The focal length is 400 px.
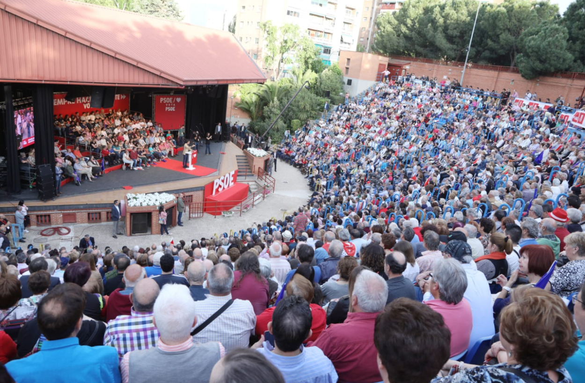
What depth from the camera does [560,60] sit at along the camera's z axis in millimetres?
25109

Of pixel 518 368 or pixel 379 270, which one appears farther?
pixel 379 270

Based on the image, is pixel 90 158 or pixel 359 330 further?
pixel 90 158

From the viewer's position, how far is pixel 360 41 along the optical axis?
6656 centimetres

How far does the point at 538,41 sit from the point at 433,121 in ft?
33.0

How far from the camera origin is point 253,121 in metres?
33.0

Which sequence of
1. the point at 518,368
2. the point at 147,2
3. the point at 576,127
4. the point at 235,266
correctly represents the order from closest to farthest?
the point at 518,368, the point at 235,266, the point at 576,127, the point at 147,2

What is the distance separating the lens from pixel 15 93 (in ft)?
43.2

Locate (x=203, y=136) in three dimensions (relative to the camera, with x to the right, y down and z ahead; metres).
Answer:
(-5.70, -3.54, 25.58)

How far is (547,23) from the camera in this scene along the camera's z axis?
2719 centimetres

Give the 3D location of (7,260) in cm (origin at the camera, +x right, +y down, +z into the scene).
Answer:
(-550, 133, 769)

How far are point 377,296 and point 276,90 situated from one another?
31.4m

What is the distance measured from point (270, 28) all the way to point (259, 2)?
11.2 m

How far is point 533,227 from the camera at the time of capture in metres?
5.53

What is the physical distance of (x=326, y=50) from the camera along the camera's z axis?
55250mm

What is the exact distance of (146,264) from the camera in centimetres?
723

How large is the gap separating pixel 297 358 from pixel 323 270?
3.01 metres

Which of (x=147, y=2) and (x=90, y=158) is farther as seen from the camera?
(x=147, y=2)

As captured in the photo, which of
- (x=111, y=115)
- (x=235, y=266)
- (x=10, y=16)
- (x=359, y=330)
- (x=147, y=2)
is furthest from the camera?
(x=147, y=2)

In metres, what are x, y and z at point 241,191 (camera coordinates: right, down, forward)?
(-2.39, 0.01, 18.75)

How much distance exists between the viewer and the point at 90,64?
13797mm

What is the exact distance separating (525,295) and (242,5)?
53.6 m

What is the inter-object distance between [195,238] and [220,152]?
9.53 m
